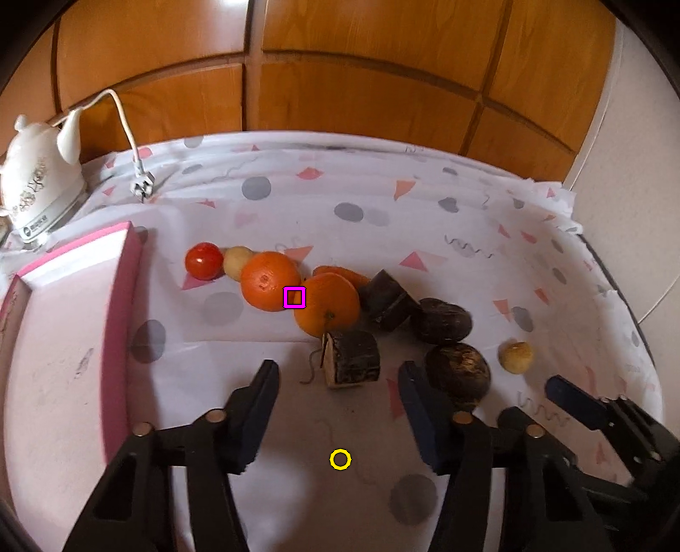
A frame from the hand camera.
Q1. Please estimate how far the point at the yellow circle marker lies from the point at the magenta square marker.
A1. They're about 10 centimetres apart.

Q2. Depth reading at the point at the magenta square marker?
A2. The point at the magenta square marker sits about 16 centimetres away.

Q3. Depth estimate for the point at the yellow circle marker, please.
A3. Estimated at 12 centimetres.

